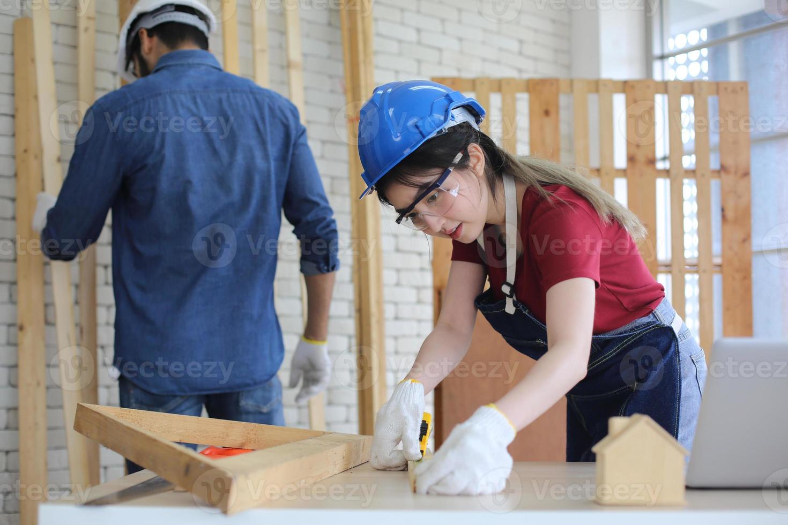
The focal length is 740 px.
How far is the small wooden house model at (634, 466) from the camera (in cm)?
98.1
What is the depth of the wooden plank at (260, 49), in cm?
302.5
